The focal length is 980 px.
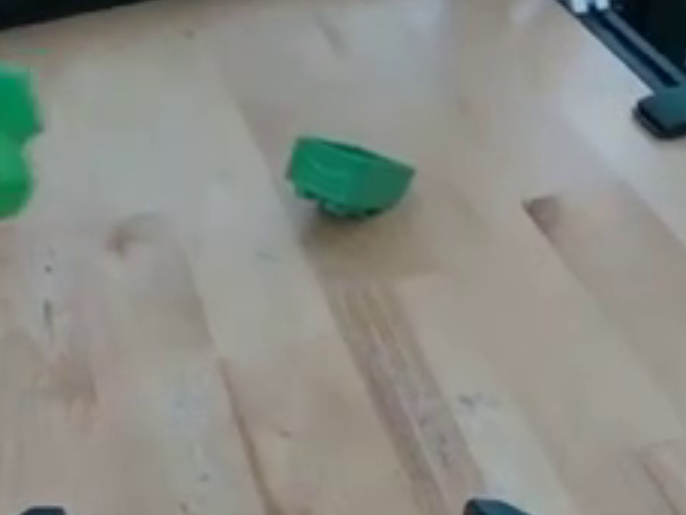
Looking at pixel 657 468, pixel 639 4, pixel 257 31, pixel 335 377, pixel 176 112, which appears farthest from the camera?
pixel 639 4

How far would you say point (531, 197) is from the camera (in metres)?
0.434

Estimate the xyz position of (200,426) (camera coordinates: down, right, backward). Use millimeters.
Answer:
(59, -50, -334)

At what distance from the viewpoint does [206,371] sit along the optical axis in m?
0.355

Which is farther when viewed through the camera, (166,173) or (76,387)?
(166,173)

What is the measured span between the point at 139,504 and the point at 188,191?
171 mm

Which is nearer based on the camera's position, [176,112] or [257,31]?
[176,112]

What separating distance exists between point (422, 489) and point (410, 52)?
0.277 meters

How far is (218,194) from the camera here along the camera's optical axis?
437mm

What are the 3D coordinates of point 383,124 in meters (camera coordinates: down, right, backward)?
(-0.061, 0.016, -0.477)

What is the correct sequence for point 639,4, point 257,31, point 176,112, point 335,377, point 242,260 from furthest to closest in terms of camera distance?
1. point 639,4
2. point 257,31
3. point 176,112
4. point 242,260
5. point 335,377

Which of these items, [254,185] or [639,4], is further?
[639,4]

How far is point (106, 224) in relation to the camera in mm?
422

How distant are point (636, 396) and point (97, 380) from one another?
18.8 centimetres

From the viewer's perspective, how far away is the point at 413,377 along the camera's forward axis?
0.353 m

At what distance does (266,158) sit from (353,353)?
0.433 feet

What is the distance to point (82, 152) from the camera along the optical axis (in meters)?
0.464

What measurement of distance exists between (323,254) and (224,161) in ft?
0.270

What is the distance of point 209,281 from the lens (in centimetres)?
39.2

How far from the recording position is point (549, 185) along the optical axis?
0.439m

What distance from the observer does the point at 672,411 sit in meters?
0.343

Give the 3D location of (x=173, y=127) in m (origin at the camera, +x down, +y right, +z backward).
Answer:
(-0.063, -0.084, -0.478)

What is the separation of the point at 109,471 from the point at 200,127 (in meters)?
0.209
